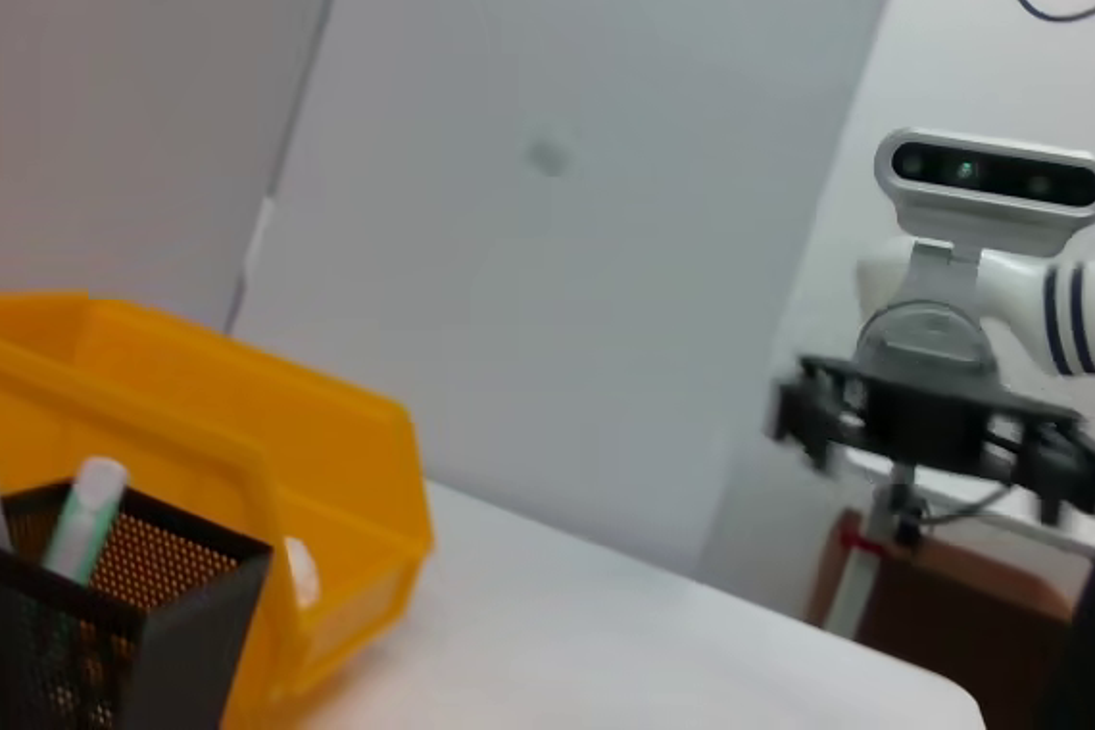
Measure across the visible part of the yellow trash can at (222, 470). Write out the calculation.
Real size ≈ 23.1 cm
Opposite edges: (54, 294), (377, 633)
Apparent size = √((377 − 54)² + (633 − 294)²) = 468 px
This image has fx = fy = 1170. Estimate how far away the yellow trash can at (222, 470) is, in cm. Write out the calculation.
Distance = focal length × real size / apparent size = 1170 × 23.1 / 468 = 57.8 cm
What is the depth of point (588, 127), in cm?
88.5
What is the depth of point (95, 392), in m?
0.459
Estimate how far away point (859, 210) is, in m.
2.761
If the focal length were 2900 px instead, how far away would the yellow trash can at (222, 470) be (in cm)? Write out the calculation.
Distance = focal length × real size / apparent size = 2900 × 23.1 / 468 = 143.1 cm
